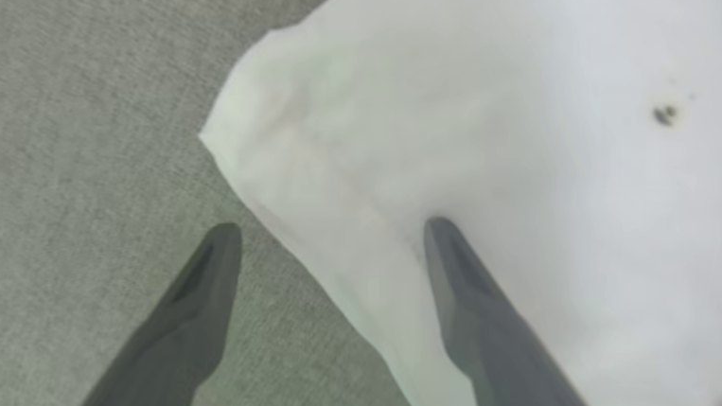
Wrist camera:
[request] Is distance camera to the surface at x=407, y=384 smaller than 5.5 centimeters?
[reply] No
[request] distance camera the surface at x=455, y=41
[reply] Roughly 10.2 centimeters.
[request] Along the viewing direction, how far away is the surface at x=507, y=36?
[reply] Somewhere near 10.0 centimeters.
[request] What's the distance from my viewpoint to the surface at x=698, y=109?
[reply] Looks like 9.7 centimeters.
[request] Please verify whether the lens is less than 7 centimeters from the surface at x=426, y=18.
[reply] No
